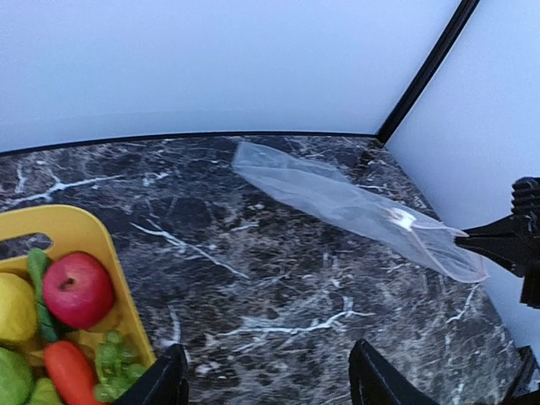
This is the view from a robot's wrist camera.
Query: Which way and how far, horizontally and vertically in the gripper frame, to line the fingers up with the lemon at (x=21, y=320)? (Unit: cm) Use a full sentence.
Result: To center the lemon at (x=21, y=320) on the tool axis, the gripper moves 22.6 centimetres left and 8.8 centimetres down.
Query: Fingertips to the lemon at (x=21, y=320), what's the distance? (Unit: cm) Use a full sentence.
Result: The gap between the jaw tips and the lemon at (x=21, y=320) is about 25.1 centimetres.
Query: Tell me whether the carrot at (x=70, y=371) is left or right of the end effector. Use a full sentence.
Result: Horizontally, the carrot at (x=70, y=371) is offset from the gripper to the left.
